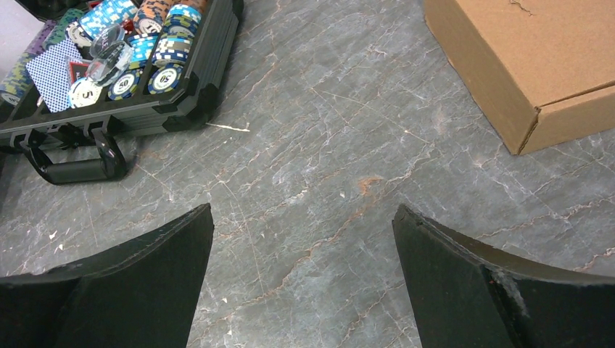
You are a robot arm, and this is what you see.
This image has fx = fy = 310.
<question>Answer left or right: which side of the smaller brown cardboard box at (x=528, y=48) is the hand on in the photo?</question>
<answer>left</answer>
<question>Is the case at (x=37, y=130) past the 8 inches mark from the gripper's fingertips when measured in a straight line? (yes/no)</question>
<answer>yes</answer>
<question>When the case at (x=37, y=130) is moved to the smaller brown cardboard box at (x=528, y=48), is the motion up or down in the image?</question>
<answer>up</answer>
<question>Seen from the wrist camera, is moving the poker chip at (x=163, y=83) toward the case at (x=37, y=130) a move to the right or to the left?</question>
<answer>left</answer>
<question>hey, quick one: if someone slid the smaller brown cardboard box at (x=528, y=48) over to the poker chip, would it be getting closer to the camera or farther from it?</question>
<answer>farther</answer>
